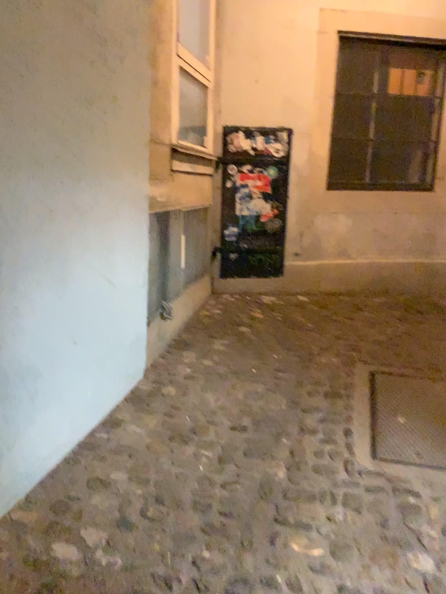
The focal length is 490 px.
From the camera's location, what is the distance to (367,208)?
434cm

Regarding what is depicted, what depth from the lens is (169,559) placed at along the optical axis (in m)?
1.59

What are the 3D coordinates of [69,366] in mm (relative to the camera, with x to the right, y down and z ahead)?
(-613, 307, 1979)

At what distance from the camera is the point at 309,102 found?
4043mm

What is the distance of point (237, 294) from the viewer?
424 cm

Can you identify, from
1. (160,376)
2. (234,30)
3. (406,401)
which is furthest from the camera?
(234,30)

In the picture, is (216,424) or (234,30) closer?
(216,424)

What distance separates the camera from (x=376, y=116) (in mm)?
4320

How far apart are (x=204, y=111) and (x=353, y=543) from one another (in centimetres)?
320

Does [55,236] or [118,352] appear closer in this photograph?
[55,236]

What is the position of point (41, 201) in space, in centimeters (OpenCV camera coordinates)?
(-63, -31, 173)

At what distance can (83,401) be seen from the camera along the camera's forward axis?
2.10 m

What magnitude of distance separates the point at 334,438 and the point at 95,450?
1.07 metres

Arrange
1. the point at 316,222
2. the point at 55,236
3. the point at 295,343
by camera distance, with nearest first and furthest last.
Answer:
the point at 55,236
the point at 295,343
the point at 316,222

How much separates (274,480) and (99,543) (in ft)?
2.33

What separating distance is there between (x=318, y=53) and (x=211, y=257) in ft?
6.09

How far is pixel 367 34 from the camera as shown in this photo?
399cm

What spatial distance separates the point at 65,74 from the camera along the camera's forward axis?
1.76m

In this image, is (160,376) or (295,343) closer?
(160,376)

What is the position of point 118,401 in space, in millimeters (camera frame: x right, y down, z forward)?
(-509, 546, 2416)

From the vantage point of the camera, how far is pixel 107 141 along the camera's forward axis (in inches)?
81.5

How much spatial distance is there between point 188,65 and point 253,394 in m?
2.07

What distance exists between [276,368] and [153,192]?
1.28m
